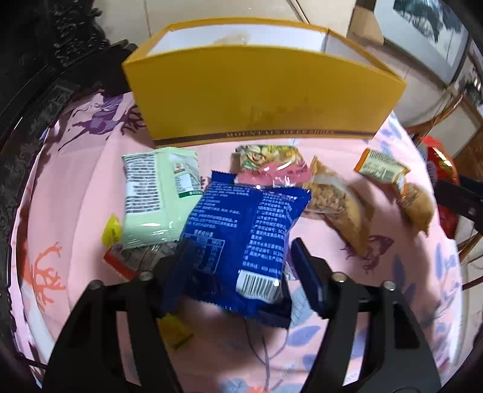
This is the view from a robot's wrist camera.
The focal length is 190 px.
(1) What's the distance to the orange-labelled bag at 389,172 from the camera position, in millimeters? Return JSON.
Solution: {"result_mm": 179}
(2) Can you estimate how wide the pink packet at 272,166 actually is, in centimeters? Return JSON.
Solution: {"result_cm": 5.8}
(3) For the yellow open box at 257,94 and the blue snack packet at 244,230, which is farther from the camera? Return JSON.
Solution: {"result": "yellow open box"}
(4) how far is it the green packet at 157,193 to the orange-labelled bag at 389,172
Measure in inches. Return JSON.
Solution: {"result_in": 10.4}
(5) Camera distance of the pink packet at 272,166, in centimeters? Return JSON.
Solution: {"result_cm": 15.3}
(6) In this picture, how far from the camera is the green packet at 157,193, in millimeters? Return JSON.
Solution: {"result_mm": 147}
